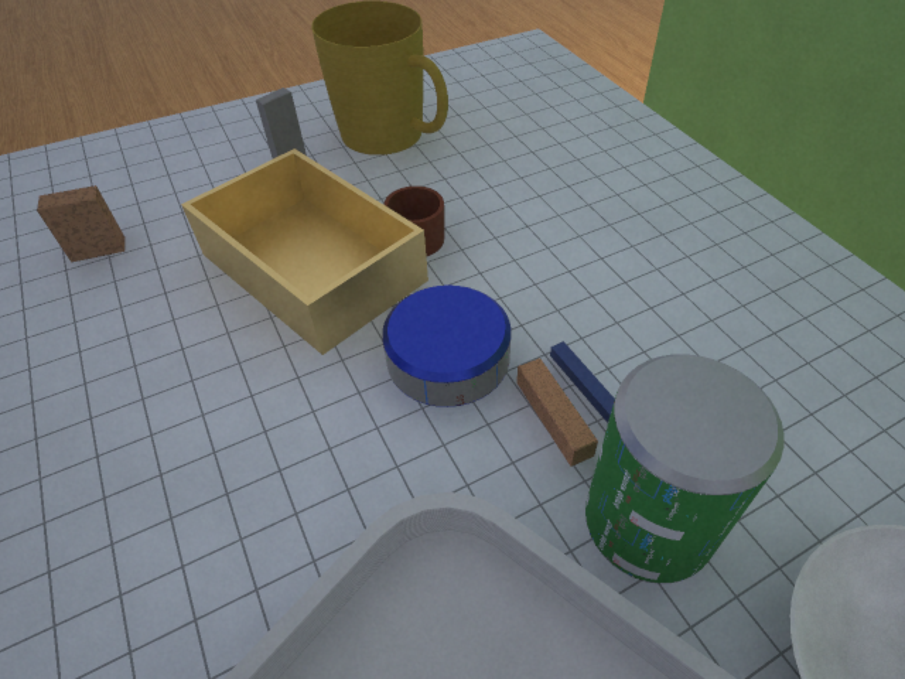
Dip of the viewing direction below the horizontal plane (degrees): 49
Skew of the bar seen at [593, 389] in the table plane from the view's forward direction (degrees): 27
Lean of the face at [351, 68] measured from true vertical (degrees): 2
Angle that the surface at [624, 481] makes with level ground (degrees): 90
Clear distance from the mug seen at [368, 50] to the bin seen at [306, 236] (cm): 7.6
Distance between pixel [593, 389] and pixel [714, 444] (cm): 14.6
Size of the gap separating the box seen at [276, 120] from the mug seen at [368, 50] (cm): 3.7
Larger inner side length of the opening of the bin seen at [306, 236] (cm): 14.5
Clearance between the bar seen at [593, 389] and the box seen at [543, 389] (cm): 1.7
